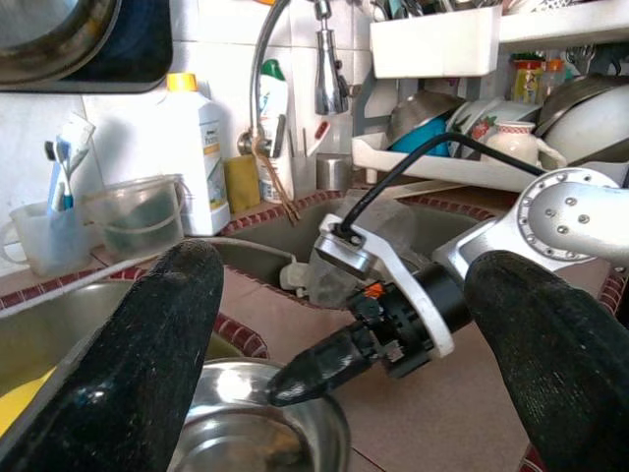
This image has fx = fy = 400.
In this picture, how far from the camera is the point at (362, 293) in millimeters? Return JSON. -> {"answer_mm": 269}
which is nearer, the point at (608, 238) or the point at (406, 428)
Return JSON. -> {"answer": "point at (608, 238)"}
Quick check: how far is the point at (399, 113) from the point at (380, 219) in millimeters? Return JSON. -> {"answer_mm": 286}
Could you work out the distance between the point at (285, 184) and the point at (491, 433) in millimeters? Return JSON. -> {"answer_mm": 555}
